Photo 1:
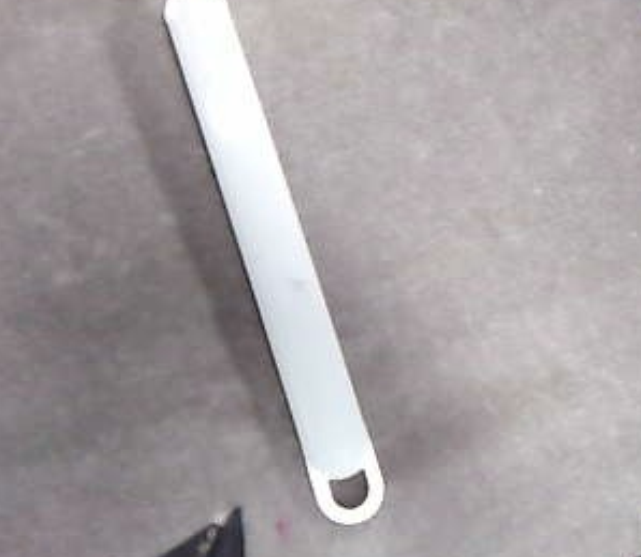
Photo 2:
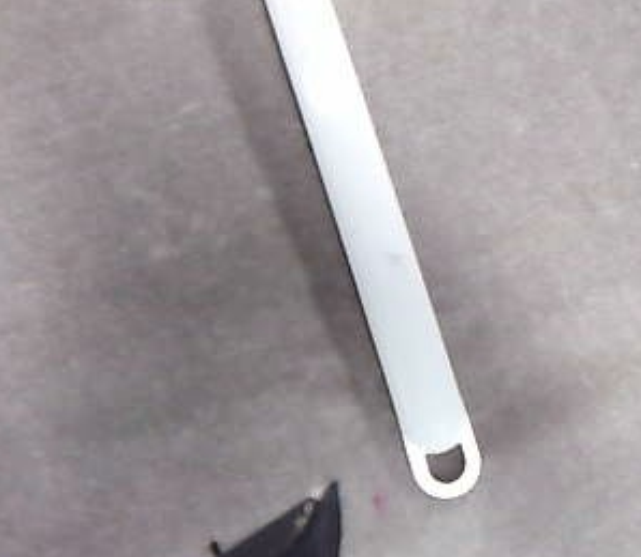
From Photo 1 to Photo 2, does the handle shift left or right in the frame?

right

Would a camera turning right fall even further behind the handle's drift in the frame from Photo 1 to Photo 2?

no

